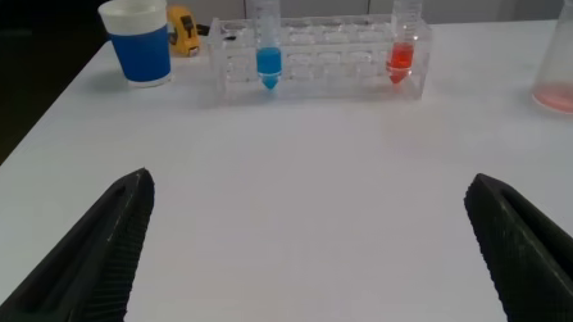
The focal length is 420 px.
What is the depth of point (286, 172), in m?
0.37
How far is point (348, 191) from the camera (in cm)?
34.6
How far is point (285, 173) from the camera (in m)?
0.37
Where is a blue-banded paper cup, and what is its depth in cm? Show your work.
Pixel: (133, 14)
Edges: (111, 43), (166, 39)
Apparent span = √((166 - 111)² + (43 - 39)²) = 55 px
True span ≈ 6.3 cm
Depth = focal length · true span / apparent span = 420 · 6.3 / 55 = 48.1 cm
